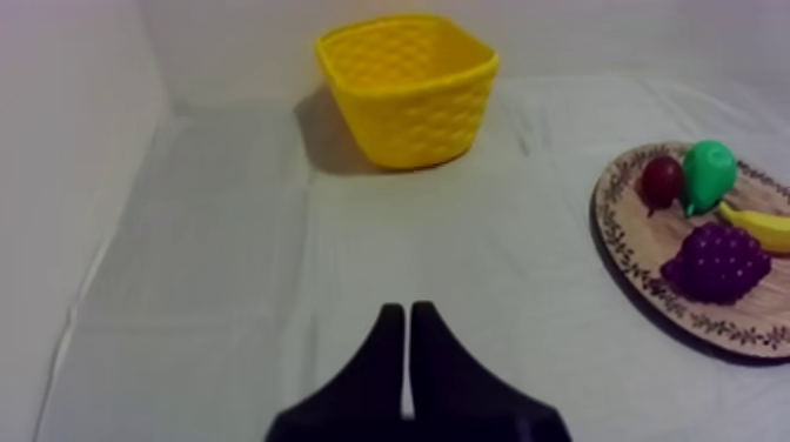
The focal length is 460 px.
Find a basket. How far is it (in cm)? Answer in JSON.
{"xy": [409, 69], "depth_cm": 65.5}
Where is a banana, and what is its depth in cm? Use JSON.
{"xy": [767, 226], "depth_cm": 36.1}
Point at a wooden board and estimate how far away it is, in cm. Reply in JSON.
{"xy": [744, 327], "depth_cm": 31.2}
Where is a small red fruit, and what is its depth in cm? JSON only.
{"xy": [662, 175], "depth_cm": 42.5}
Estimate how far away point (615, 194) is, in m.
0.45
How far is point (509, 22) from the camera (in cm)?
64.0
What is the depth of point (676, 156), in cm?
49.7
